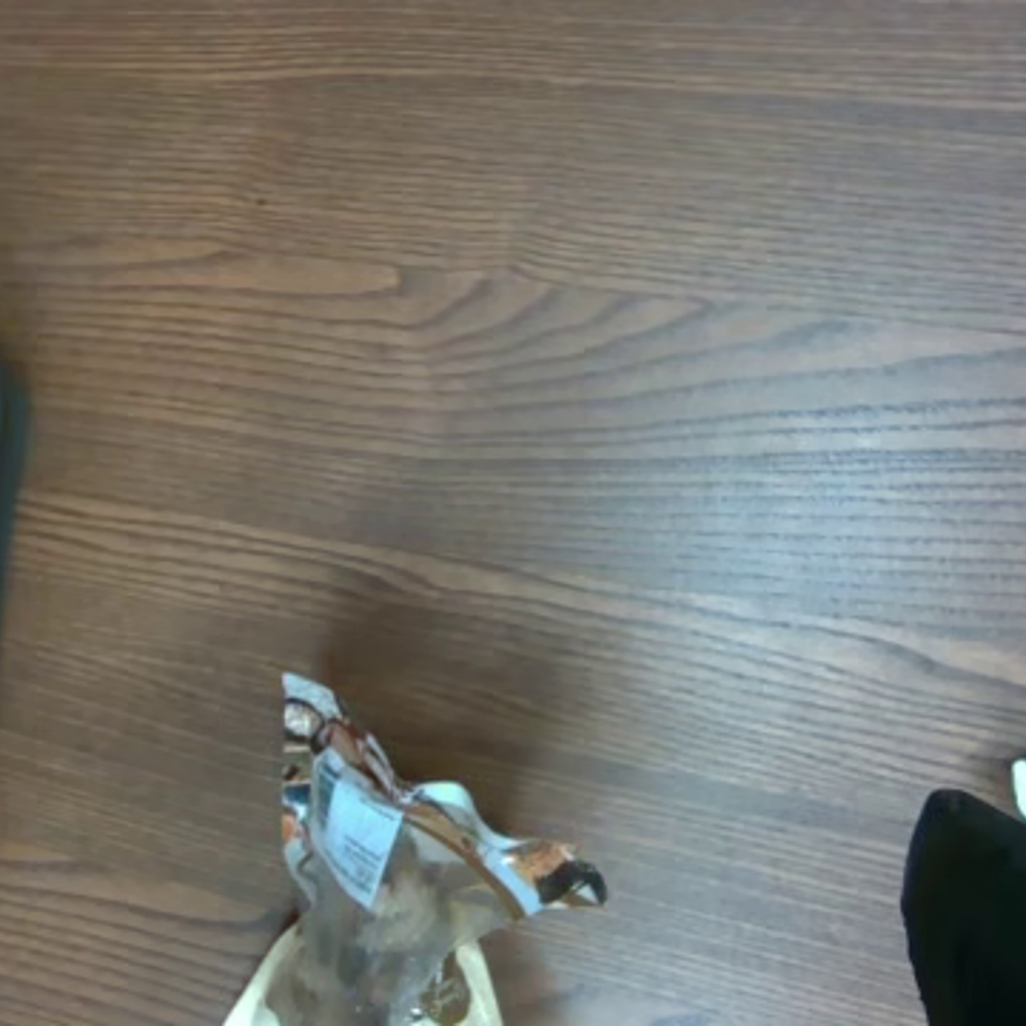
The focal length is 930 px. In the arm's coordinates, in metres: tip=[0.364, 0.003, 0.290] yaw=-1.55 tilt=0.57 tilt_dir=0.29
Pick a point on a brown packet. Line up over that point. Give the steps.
Brown packet: at (411, 879)
Spot straight below the gripper: (520, 660)
Gap right in the image ~ -0.031 m
Gap up in the image ~ -0.066 m
Image right, in the arm's axes = (cos(yaw), sin(yaw)) = (cos(-1.55), sin(-1.55)) = (0.021, -1.000)
Image up, in the arm's axes = (-sin(yaw), cos(yaw)) = (1.000, 0.021)
Move = gap right * image right + gap up * image up = -0.031 * (0.021, -1.000) + (-0.066) * (1.000, 0.021) = (-0.067, 0.030) m
Target = tip + move = (0.364, 0.003) + (-0.067, 0.030) = (0.297, 0.033) m
Distance to move = sqrt((-0.067)**2 + 0.030**2) = 0.073 m
Lined up before moving (within 0.02 m)? 0.073 >= 0.02, so no
